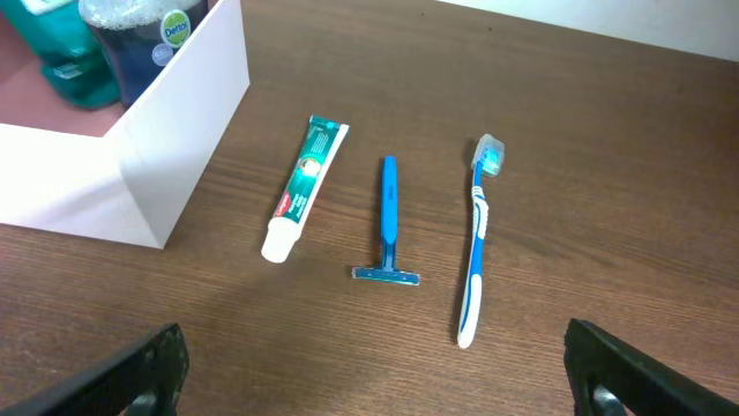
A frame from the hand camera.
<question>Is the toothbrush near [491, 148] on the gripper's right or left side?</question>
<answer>right</answer>
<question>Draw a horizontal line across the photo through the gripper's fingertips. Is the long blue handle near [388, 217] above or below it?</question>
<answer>above</answer>
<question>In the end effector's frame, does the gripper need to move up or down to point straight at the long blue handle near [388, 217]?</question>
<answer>down</answer>
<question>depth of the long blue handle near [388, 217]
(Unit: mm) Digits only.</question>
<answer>259</answer>
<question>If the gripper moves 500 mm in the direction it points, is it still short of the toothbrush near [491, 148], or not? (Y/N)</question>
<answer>N</answer>
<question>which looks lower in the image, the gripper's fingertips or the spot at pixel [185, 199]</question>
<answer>the gripper's fingertips</answer>
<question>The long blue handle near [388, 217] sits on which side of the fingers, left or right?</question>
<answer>right</answer>
